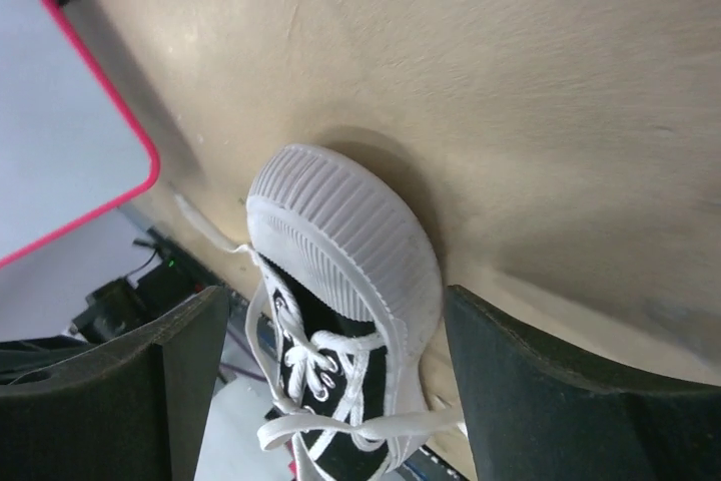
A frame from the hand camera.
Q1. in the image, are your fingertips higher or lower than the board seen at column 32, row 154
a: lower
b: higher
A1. a

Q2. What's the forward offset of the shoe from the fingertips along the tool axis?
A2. 0.8 centimeters

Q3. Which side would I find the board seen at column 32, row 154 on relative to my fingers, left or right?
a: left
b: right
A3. a

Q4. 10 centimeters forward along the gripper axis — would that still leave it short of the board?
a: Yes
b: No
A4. a

